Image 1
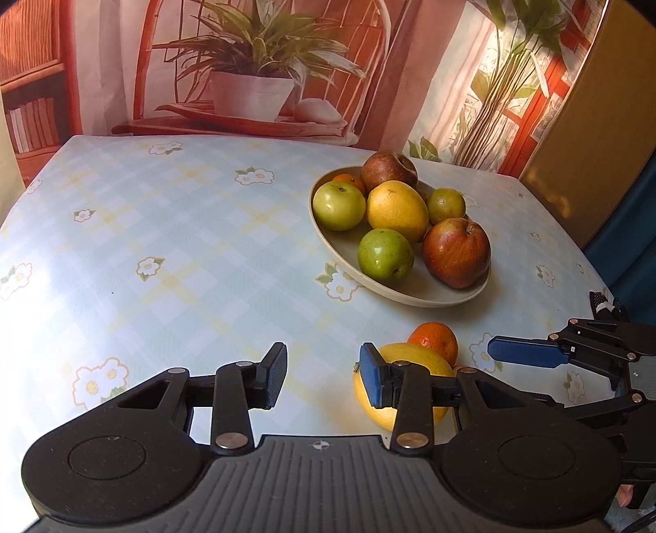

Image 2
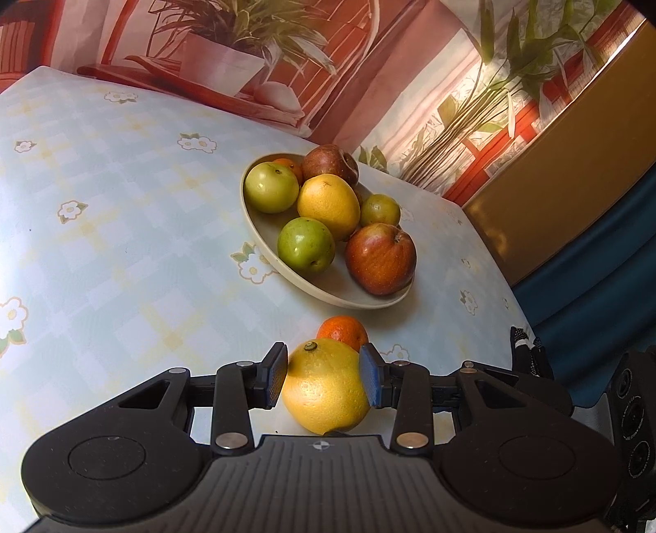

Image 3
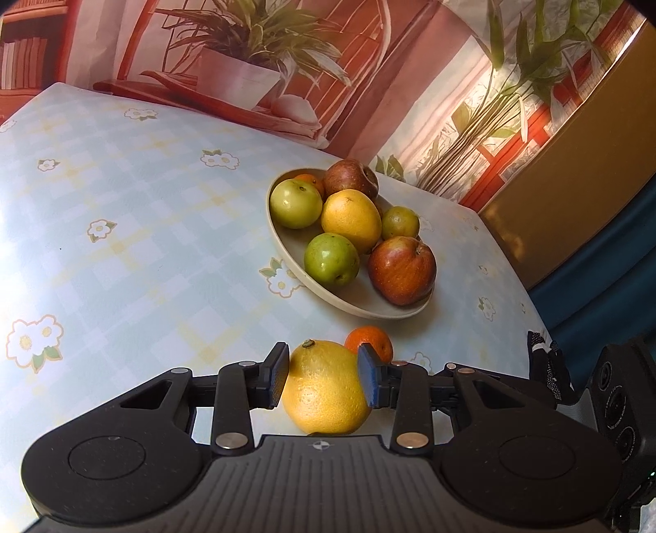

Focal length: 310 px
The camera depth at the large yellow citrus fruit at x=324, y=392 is 142 mm.
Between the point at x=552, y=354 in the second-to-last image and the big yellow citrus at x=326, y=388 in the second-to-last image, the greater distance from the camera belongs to the point at x=552, y=354 in the second-to-last image.
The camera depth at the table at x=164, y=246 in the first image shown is 235 mm.
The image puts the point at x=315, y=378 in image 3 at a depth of 145 mm.
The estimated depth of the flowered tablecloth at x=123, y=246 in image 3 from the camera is 194 mm.
